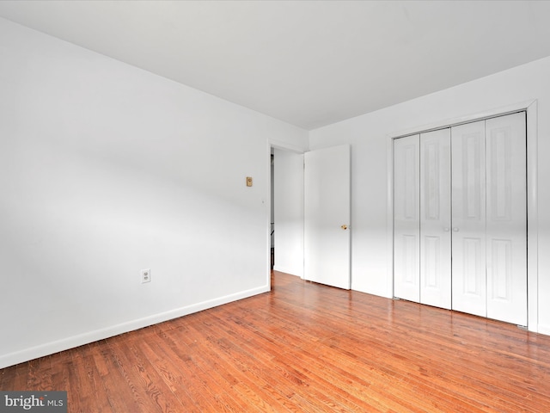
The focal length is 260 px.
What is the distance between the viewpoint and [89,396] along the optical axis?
63.4 inches

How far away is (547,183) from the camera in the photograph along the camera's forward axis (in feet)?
7.81

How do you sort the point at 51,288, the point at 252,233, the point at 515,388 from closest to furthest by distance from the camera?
the point at 515,388, the point at 51,288, the point at 252,233

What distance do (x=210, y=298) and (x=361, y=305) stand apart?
184 cm

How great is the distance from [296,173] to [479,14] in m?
3.07

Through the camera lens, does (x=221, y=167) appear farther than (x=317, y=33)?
Yes

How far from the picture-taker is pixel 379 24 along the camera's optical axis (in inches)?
77.4

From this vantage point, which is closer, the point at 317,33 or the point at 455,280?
the point at 317,33

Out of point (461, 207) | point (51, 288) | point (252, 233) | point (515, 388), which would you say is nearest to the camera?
point (515, 388)

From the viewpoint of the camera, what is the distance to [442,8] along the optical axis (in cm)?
181

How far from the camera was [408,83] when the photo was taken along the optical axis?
9.38ft

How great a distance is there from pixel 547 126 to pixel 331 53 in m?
2.10

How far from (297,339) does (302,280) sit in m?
2.04

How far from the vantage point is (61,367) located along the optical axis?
1.90 metres

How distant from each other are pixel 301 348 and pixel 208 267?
4.71 feet

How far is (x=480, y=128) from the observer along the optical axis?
9.14 ft

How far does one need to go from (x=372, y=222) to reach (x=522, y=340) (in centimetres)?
183

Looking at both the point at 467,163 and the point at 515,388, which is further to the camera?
the point at 467,163

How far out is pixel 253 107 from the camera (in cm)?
353

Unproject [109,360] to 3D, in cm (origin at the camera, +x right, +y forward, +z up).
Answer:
(-128, 201, -118)

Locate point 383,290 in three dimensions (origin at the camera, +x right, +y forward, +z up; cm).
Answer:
(146, 350, -113)

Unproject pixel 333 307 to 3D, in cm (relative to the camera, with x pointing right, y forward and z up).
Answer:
(71, 313, -121)

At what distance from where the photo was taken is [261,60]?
2436mm
